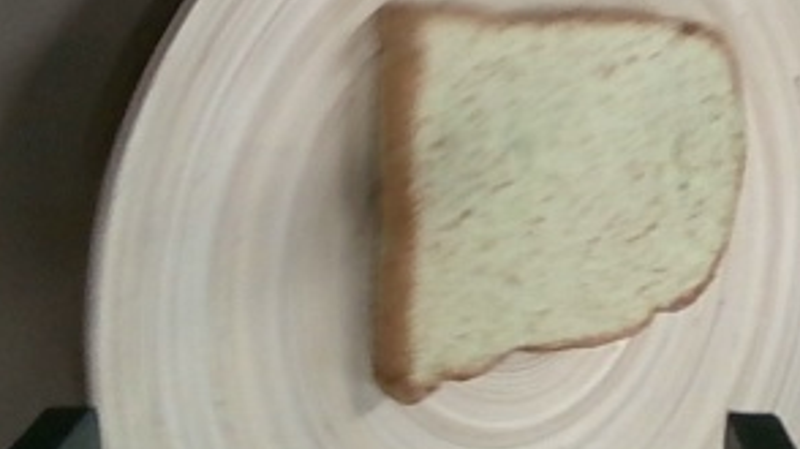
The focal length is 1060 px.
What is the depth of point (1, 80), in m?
0.264
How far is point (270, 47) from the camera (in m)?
0.283
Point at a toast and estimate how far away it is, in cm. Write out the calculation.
Pixel: (553, 191)
Edge pixels: (559, 14), (559, 349)
Size in the image = 349 − 14 = 335 px
Physical size ≈ 11.0 cm
Distance from the camera = focal length × physical size / size in the image = 1060 × 11.0 / 335 = 34.8 cm
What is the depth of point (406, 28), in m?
0.306
